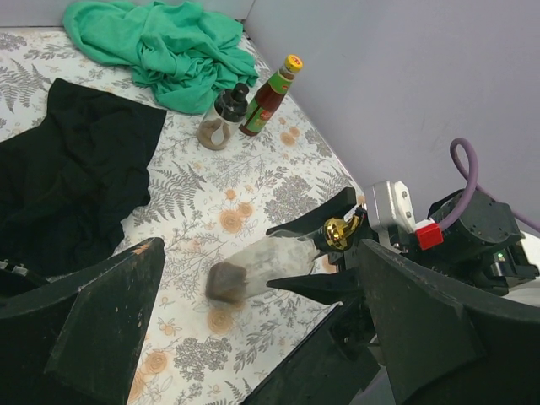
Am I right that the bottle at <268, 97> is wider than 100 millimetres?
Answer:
No.
